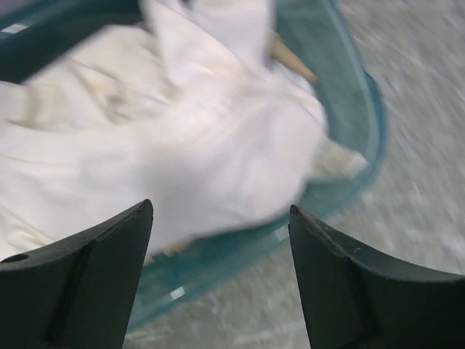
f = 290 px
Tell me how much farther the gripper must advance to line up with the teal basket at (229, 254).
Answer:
20 mm.
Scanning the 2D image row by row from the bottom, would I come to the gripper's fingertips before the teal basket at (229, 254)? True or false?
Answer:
False.
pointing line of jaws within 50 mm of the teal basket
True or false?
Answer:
False.
